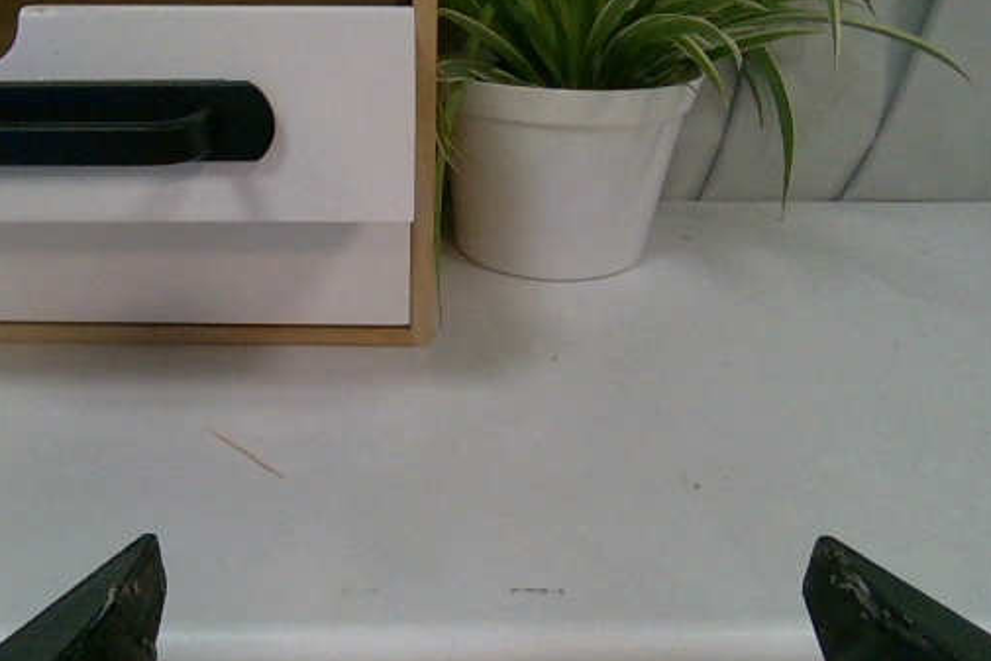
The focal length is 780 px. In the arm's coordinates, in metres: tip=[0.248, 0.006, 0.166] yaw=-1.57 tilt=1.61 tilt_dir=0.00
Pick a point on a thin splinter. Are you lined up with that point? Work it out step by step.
Thin splinter: pixel (244, 452)
Spot straight below the gripper: below the image
Error right in the image: about -0.087 m
Error up in the image: about 0.236 m
Image right, in the arm's axes = (cos(yaw), sin(yaw)) = (cos(-1.57), sin(-1.57)) = (0.001, -1.000)
Image up, in the arm's axes = (-sin(yaw), cos(yaw)) = (1.000, 0.001)
Move = error right * image right + error up * image up = -0.087 * (0.001, -1.000) + 0.236 * (1.000, 0.001) = (0.236, 0.087) m
New position = tip + move = (0.248, 0.006) + (0.236, 0.087) = (0.484, 0.093) m
Distance to move = sqrt(0.236^2 + 0.087^2) = 0.252 m
Lined up (within 0.02 m)? 0.252 >= 0.02, so no
